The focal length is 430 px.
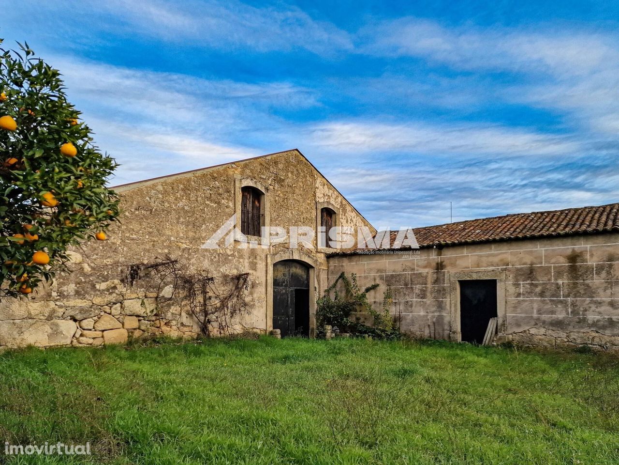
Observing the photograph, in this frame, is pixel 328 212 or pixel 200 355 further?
pixel 328 212

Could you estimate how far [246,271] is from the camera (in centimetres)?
1138

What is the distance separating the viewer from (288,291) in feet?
41.9

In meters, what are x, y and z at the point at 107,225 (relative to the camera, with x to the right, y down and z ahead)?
(-2.02, -0.07, 4.34)

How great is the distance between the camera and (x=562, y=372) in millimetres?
7758

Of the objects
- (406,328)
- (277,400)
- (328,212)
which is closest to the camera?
(277,400)

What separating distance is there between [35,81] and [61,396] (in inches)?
131

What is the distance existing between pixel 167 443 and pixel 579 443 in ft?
12.8

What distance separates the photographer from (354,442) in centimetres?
397

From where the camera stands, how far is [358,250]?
45.0 ft

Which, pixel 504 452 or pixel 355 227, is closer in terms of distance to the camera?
pixel 504 452

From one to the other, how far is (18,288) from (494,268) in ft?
33.0

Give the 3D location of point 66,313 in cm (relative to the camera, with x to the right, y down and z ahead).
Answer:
(-457, 153, 819)

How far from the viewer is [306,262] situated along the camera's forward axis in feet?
43.4

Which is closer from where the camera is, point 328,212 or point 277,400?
point 277,400

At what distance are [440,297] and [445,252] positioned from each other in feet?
3.97

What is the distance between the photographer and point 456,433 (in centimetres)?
432

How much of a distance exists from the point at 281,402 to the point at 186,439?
4.78 ft

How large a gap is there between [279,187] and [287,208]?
2.20ft

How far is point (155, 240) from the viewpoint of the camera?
31.4 ft

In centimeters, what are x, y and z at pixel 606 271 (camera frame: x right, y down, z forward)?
(636, 84, 933)

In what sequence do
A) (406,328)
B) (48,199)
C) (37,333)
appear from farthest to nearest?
1. (406,328)
2. (37,333)
3. (48,199)

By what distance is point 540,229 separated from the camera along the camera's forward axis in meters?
10.6
